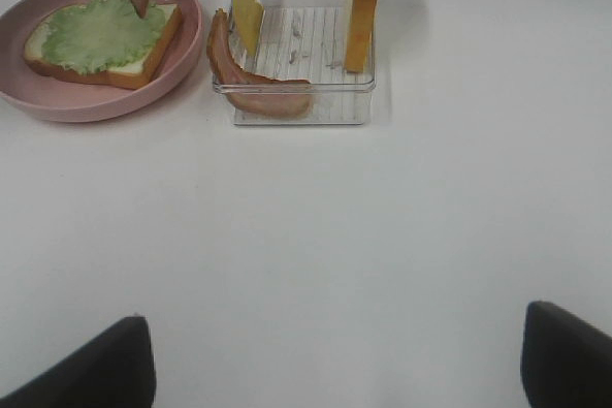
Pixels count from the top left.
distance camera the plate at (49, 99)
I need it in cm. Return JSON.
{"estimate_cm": 46.2}

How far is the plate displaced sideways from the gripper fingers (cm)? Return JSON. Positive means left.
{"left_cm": 24.2}

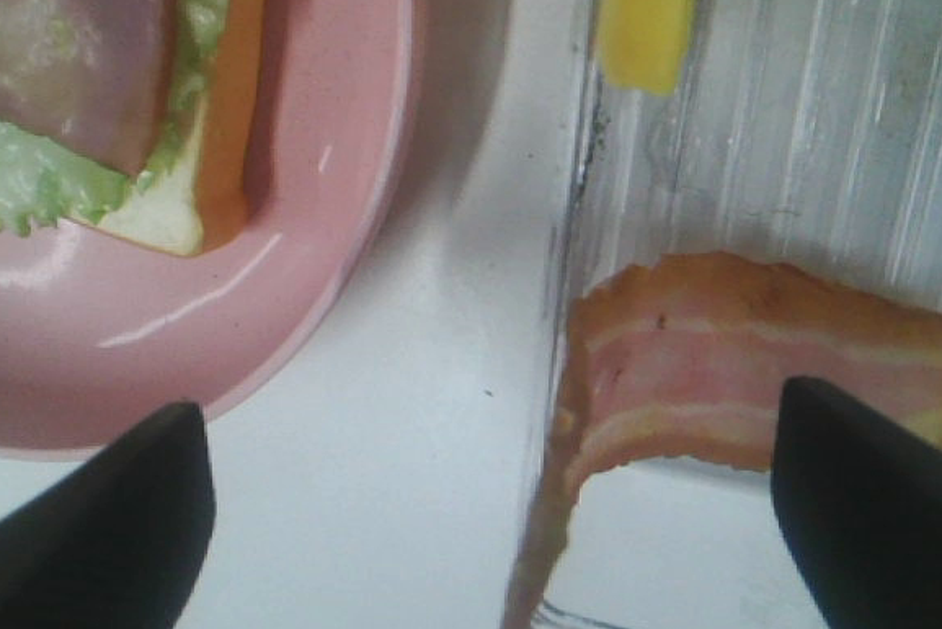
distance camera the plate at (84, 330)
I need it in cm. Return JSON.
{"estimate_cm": 20.2}

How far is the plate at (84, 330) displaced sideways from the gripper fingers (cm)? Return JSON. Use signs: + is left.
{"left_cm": 9.6}

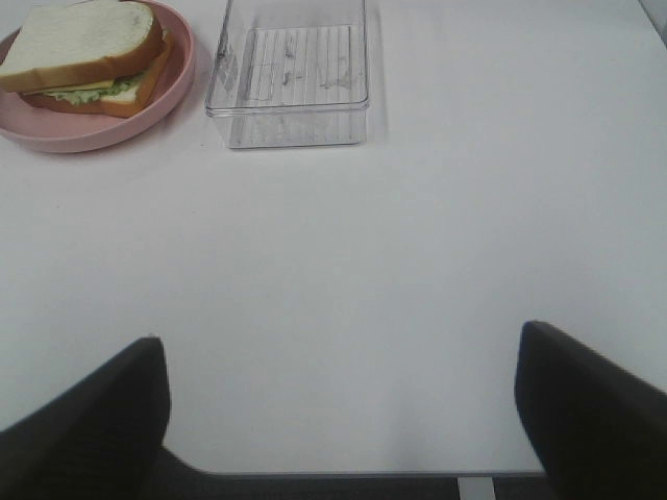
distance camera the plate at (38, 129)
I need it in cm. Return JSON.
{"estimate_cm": 46.5}

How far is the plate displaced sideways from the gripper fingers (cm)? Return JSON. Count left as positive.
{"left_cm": 25.3}

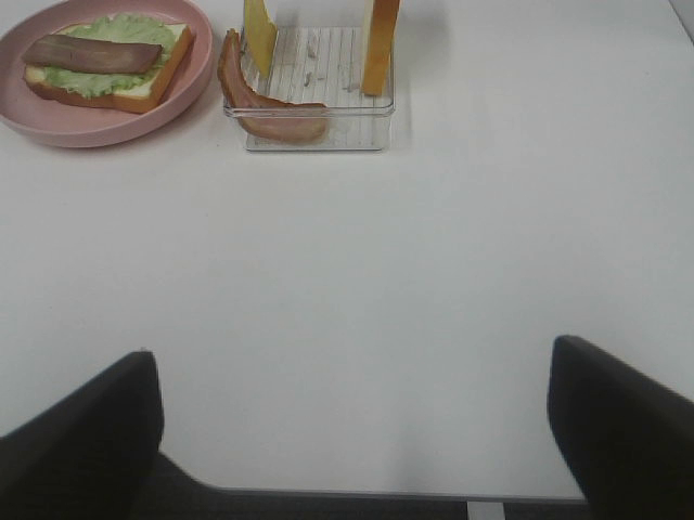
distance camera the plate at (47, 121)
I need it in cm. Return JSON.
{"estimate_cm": 46.4}

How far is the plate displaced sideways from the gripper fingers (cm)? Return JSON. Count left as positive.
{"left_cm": 24.7}

